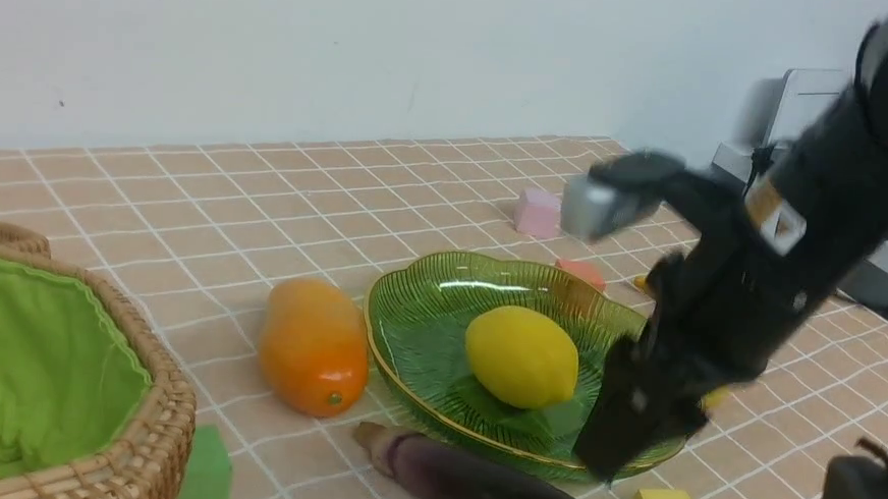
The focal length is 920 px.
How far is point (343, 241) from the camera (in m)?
0.816
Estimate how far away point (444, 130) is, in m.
1.099
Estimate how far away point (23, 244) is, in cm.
46.2
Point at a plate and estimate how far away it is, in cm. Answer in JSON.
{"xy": [428, 296], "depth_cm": 73.2}
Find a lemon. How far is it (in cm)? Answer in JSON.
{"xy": [523, 357], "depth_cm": 64.8}
